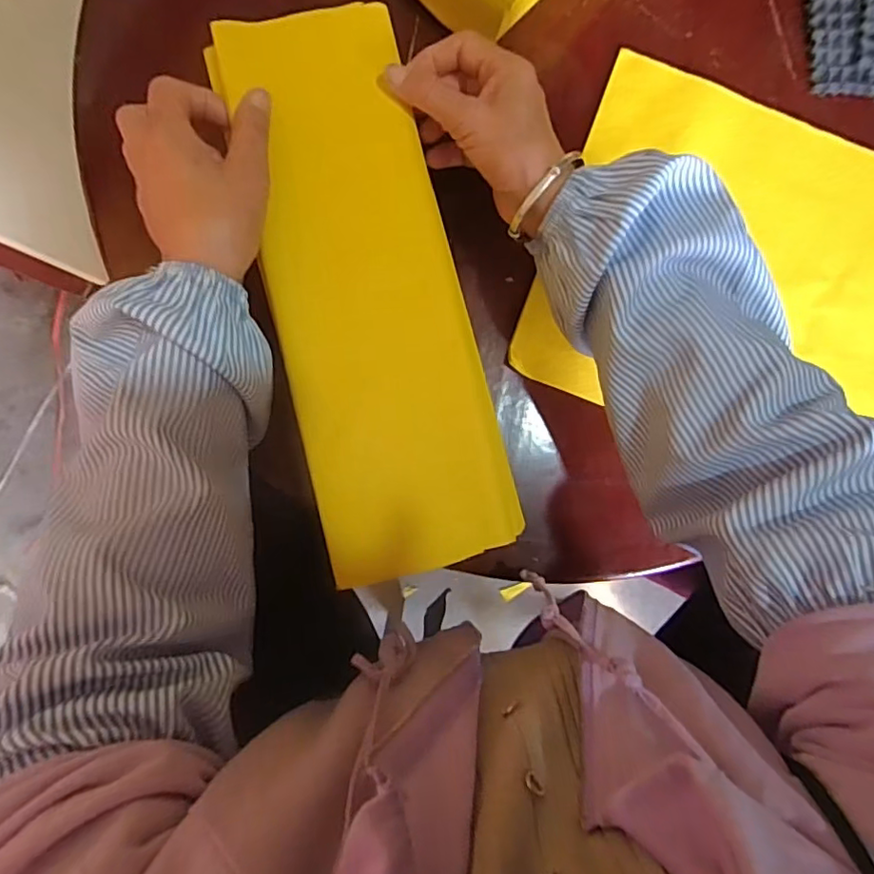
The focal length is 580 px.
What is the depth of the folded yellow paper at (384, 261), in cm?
36.8
